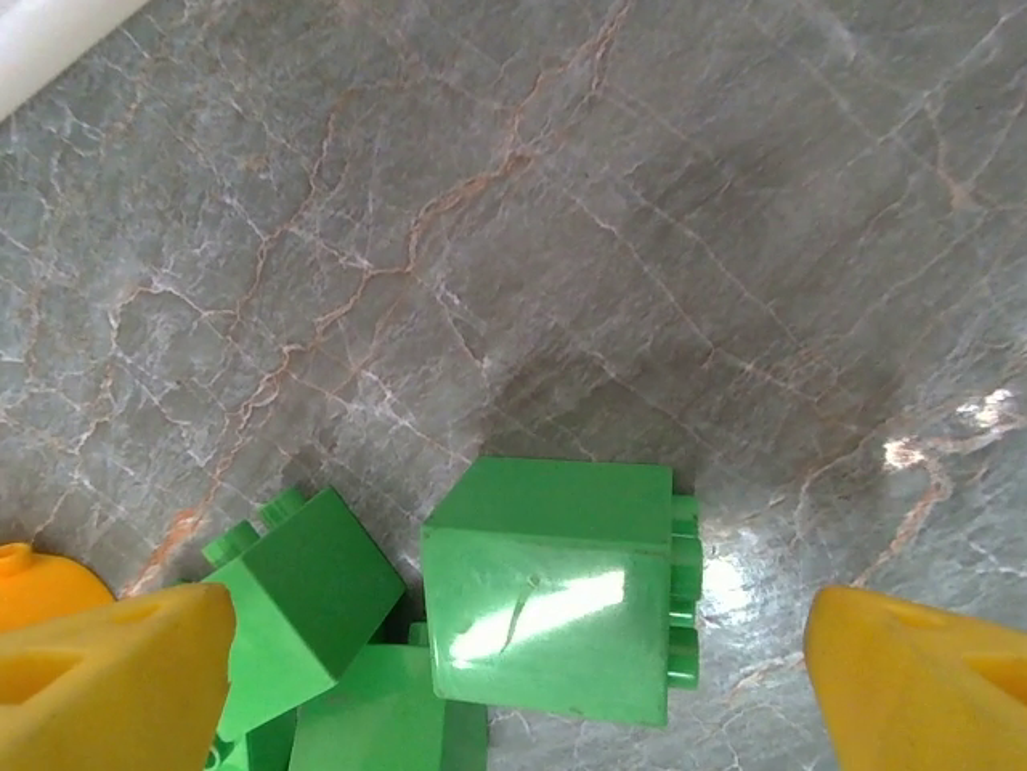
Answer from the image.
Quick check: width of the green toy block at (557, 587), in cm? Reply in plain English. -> 4.3 cm wide.
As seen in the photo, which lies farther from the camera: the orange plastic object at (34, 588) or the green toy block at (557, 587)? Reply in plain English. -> My answer is the orange plastic object.
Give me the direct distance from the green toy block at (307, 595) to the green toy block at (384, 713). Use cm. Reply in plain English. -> About 2.8 cm.
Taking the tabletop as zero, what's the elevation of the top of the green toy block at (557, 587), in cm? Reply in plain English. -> Its top is 3.1 cm up.
